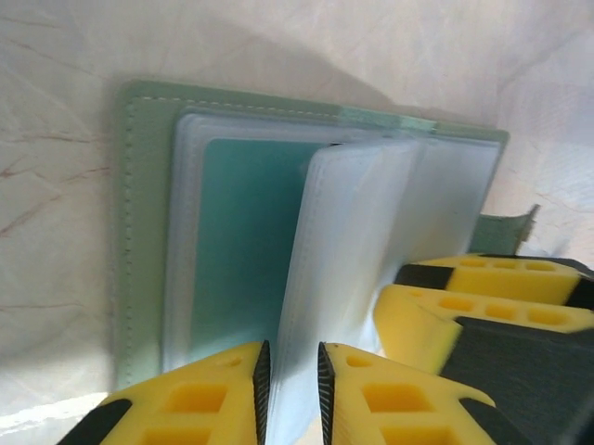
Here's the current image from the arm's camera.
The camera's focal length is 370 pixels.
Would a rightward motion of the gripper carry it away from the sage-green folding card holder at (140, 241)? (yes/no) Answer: Yes
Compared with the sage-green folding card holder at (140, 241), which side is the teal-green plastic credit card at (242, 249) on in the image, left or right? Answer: Right
